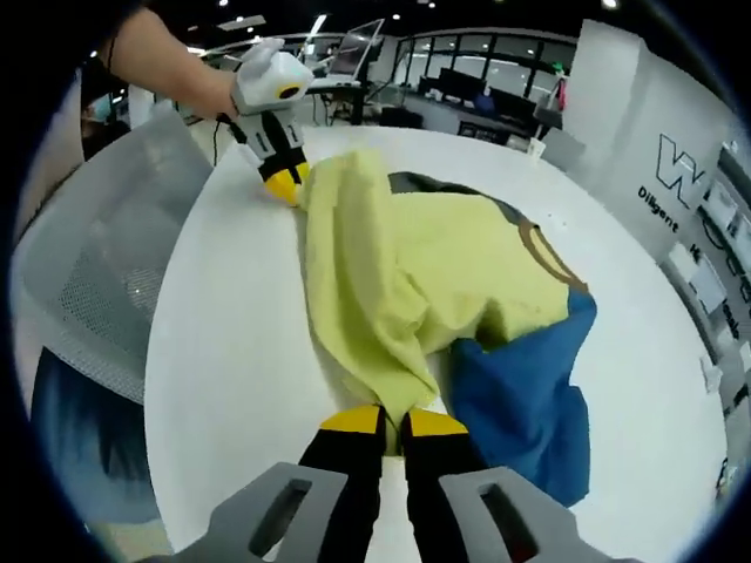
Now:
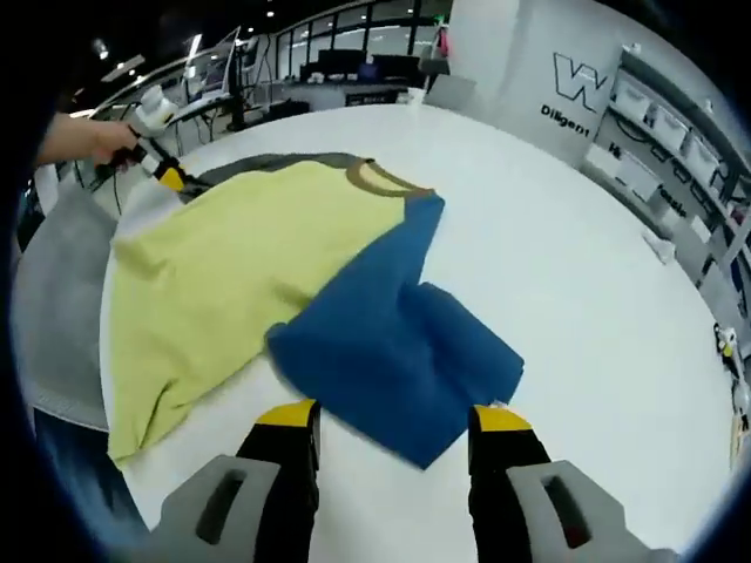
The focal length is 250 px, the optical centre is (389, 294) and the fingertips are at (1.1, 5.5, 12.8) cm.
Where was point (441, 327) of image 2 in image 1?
[566, 424]
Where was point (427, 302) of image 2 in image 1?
[570, 401]
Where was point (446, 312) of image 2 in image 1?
[576, 418]
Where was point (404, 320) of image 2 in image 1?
[552, 407]
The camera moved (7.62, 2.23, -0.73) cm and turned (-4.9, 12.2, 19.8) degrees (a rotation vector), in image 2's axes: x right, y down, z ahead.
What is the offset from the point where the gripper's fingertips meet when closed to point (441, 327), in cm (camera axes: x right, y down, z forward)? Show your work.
In image 1: (566, 424)
Lens distortion: too large to triangulate
Depth by eye ≈ 16.2 cm
Right of the camera = (x - centre x) * depth / focal length = (441 - 389) * 16.2 / 250 = 3.4 cm
Down from the camera = (y - centre y) * depth / focal length = (327 - 294) * 16.2 / 250 = 2.1 cm
Offset = (right, down, depth) - fingertips = (3.4, 2.1, 16.2) - (1.1, 5.5, 12.8) = (2.3, -3.4, 3.4) cm
Between the fingers? no
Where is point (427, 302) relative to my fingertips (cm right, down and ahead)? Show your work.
In image 1: (570, 401)
Lens distortion: too large to triangulate
Depth by eye ≈ 17.0 cm
Right of the camera = (x - centre x) * depth / focal length = (427 - 389) * 17.0 / 250 = 2.6 cm
Down from the camera = (y - centre y) * depth / focal length = (302 - 294) * 17.0 / 250 = 0.5 cm
Offset = (right, down, depth) - fingertips = (2.6, 0.5, 17.0) - (1.1, 5.5, 12.8) = (1.5, -5.0, 4.2) cm
Between the fingers? no
